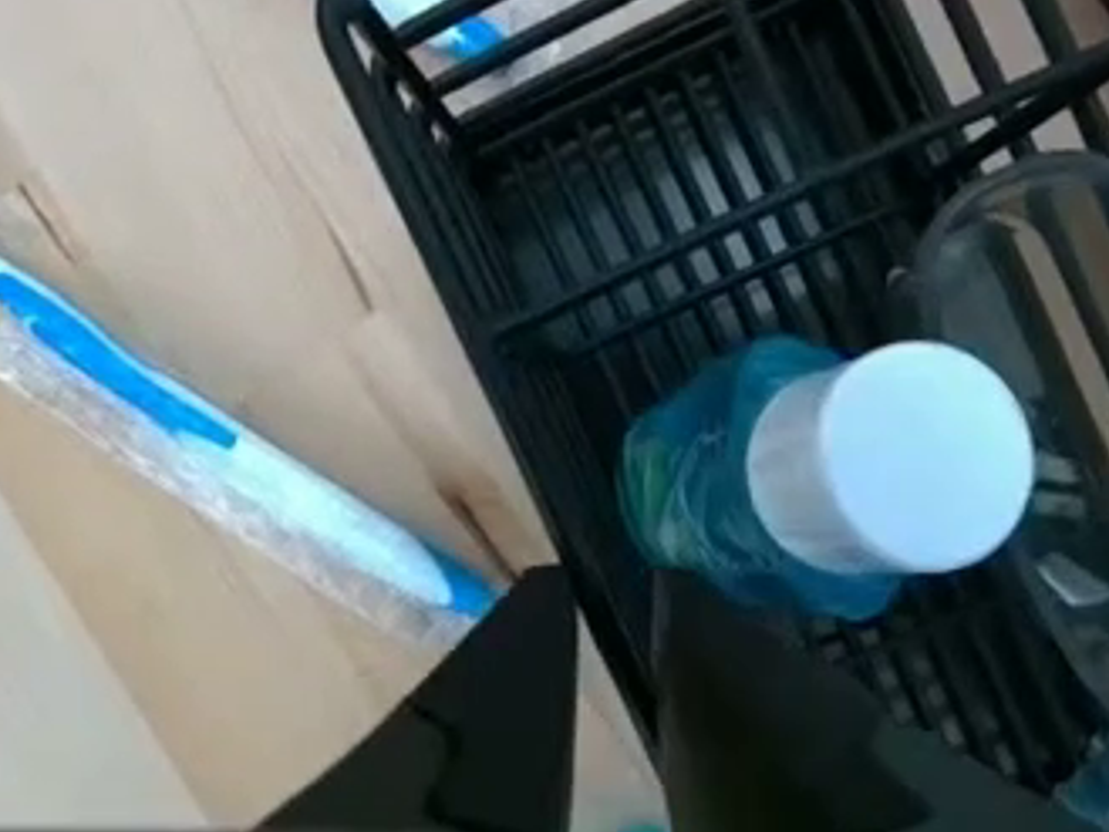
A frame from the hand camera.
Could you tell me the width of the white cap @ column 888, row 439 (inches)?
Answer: 1.1 in
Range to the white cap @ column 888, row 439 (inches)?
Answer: 4.1 in
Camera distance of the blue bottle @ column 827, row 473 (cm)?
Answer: 10.5 cm
